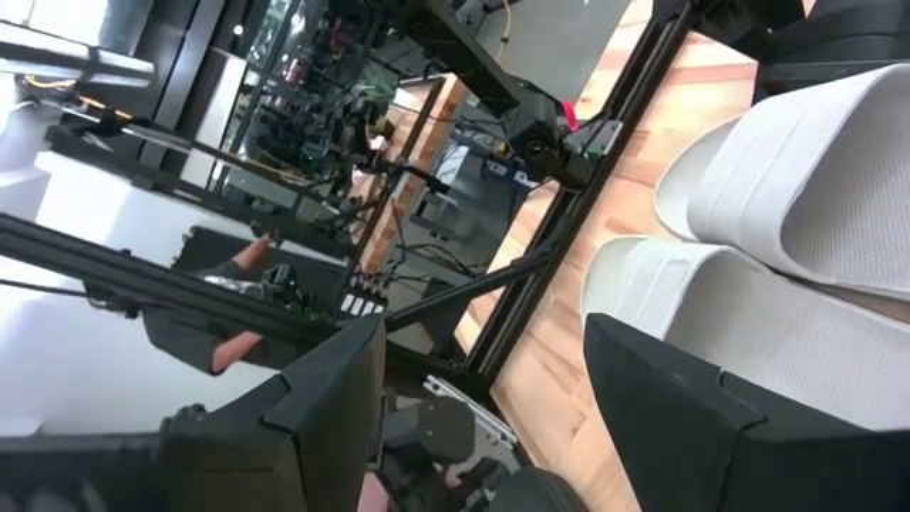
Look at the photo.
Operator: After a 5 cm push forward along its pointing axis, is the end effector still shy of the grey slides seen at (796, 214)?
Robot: yes
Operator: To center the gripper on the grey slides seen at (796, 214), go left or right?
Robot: right
